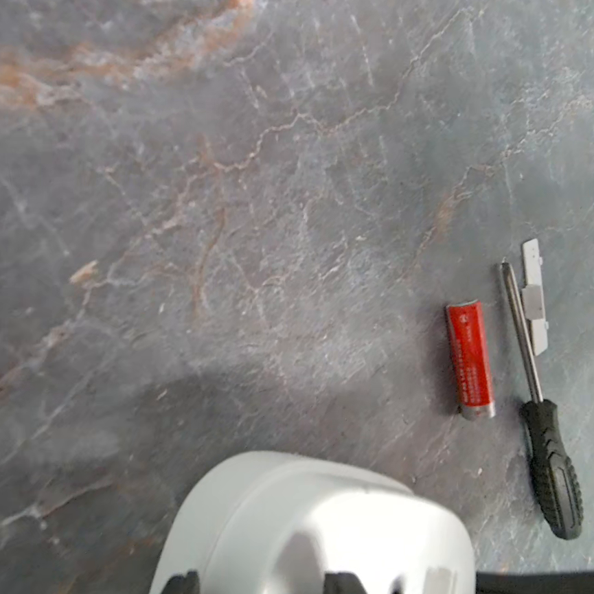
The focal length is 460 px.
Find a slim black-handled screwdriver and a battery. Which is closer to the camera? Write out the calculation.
Slim black-handled screwdriver: at (554, 481), depth ≈ 23.9 cm
Battery: at (463, 314), depth ≈ 18.9 cm
Compare the depths: 18.9 < 23.9
Closer: battery
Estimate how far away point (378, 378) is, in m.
0.170
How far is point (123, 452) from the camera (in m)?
0.112
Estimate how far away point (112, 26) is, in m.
0.108
